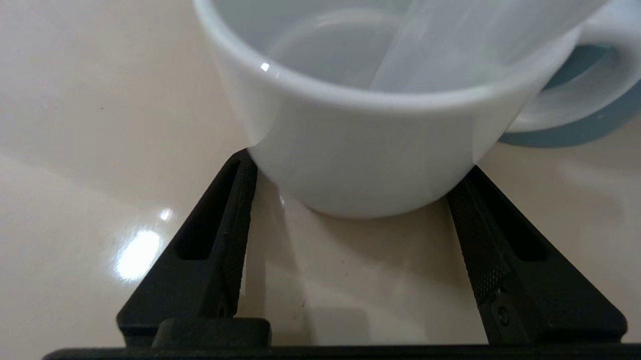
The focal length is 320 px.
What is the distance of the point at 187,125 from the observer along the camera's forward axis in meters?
0.126

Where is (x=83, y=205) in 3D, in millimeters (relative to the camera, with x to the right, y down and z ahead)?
(-84, 9, 115)

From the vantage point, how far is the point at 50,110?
13.0 centimetres

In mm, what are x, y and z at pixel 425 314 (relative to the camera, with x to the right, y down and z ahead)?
(32, 42, 101)

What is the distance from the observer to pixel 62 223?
11.2cm

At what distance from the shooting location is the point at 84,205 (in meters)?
0.115

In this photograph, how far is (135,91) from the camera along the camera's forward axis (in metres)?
0.133

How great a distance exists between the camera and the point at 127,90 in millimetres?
133

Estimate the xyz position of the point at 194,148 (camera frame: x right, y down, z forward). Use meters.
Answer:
(-0.047, -0.011, 0.121)

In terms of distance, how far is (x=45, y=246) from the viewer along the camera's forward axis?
0.358 ft

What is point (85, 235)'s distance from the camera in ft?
0.362

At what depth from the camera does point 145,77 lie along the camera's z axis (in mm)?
135
